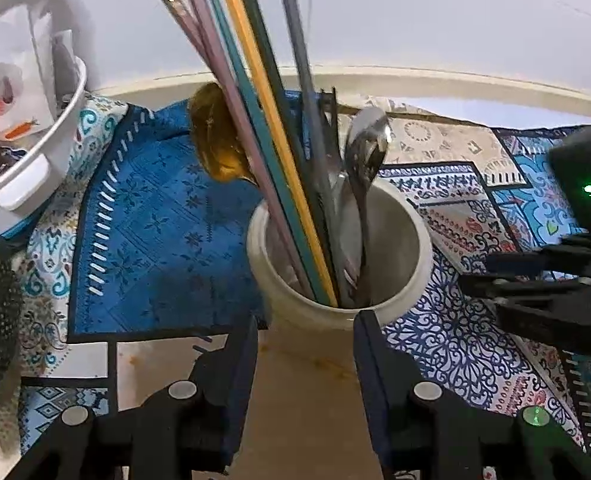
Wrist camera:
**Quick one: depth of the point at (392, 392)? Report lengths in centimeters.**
~8.0 cm

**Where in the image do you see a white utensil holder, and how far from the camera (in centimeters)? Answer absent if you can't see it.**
(399, 263), 19.4 cm

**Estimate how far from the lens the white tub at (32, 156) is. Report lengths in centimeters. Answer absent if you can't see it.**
~19.1 cm

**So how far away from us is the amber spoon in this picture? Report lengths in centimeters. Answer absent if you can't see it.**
~15.5 cm

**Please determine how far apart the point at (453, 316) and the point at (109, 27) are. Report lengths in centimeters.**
~39.7 cm

